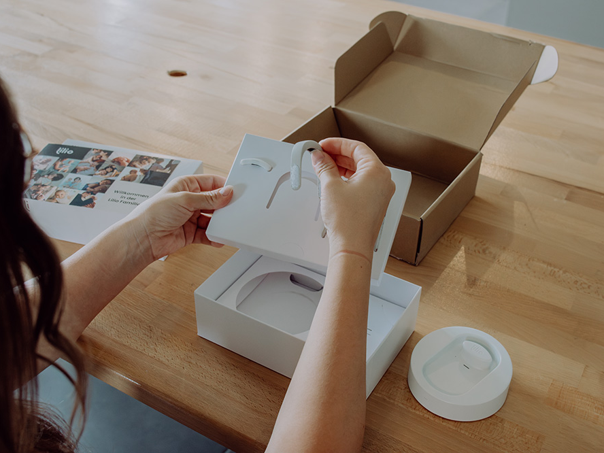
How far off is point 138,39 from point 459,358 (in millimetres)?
1362

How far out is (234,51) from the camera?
1558mm

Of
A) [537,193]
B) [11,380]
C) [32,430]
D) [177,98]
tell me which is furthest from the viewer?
[177,98]

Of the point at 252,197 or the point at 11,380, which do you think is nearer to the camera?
the point at 11,380

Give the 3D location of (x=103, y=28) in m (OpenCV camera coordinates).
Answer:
(-0.61, -0.61, 1.70)

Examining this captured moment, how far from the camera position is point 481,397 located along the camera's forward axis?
627 millimetres

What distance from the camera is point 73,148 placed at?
103cm

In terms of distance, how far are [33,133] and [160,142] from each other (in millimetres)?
279

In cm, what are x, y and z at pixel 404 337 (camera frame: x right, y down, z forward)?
(13, 14, 71)

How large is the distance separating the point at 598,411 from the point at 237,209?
0.50 meters

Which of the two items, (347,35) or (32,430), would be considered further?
(347,35)

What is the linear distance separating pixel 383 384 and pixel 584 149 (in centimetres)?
77

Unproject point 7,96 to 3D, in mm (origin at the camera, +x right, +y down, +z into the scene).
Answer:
(-206, -91, 387)

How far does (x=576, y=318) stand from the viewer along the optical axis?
774 mm

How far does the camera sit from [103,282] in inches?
28.3

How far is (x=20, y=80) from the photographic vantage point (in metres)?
1.41

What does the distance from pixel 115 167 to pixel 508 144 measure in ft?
2.61

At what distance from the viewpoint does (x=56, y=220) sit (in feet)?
2.97

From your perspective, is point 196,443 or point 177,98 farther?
point 177,98

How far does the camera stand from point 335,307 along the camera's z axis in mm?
564

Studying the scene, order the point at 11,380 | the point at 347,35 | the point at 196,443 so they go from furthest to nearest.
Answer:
1. the point at 347,35
2. the point at 196,443
3. the point at 11,380

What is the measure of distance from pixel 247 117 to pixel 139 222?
560 mm

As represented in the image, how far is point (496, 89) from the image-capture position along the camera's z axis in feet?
3.72
